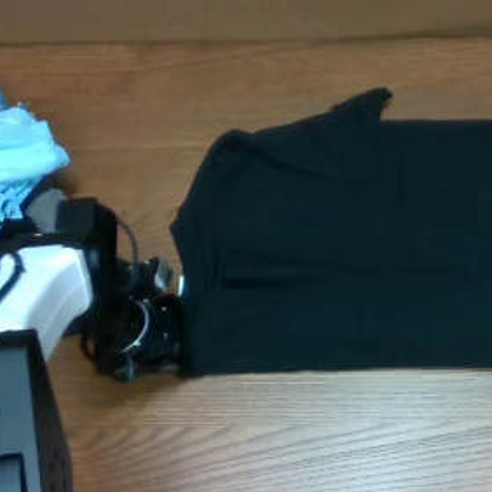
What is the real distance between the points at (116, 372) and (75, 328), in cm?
9.2
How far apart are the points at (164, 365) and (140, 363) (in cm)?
2.6
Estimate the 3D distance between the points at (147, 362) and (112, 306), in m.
0.097
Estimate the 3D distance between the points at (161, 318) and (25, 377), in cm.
35.5
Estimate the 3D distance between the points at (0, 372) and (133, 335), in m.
0.321
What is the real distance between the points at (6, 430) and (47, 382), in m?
0.042
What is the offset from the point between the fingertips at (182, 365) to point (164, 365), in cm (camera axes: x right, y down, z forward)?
-0.3, -0.5, -8.1
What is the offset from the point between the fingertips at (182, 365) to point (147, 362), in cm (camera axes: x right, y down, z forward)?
-2.1, -0.9, -7.9
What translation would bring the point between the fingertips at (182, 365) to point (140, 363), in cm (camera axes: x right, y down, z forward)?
-2.5, -0.8, -9.4
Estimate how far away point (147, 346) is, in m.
0.821
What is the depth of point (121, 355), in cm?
81.5
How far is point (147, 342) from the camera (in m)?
0.819
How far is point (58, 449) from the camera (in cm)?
51.4
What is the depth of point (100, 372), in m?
0.833
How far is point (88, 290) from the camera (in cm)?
67.2
